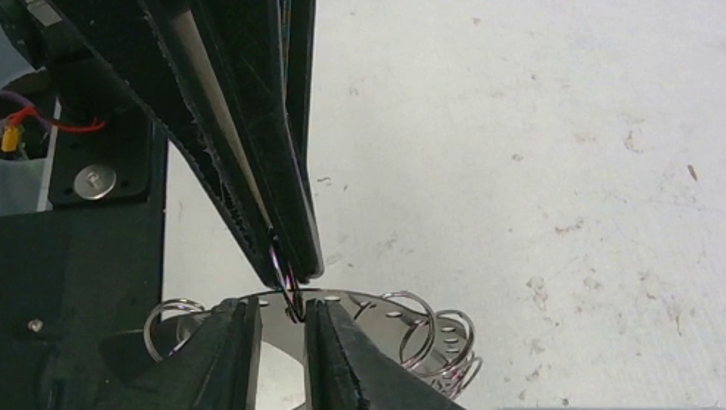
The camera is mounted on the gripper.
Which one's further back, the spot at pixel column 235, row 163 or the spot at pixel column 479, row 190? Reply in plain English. The spot at pixel column 479, row 190 is the farther one.
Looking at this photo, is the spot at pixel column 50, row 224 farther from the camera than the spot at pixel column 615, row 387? Yep.
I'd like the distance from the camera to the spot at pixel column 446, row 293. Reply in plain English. 38.7 cm.
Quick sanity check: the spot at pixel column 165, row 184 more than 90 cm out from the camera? Nope.
